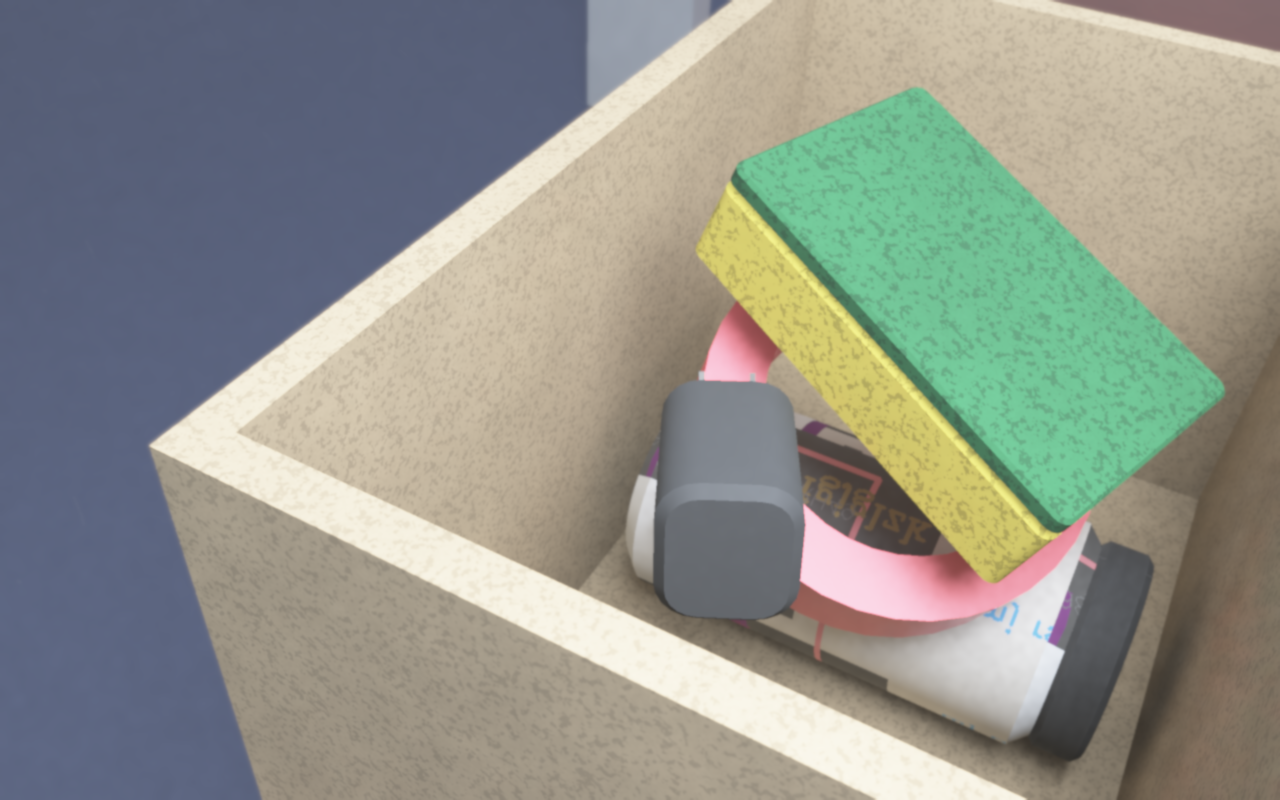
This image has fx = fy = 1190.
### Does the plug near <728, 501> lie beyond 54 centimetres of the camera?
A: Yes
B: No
B: No

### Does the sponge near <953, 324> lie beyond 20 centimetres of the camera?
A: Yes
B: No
A: Yes

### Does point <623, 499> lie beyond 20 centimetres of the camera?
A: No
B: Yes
B: Yes

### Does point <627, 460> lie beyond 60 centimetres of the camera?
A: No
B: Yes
A: No

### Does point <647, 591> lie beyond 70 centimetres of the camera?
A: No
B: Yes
A: No

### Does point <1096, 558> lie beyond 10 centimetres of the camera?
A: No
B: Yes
B: Yes

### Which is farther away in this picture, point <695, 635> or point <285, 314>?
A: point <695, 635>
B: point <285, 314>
B: point <285, 314>

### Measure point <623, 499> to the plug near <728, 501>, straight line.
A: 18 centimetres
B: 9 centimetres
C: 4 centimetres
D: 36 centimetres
A: 18 centimetres

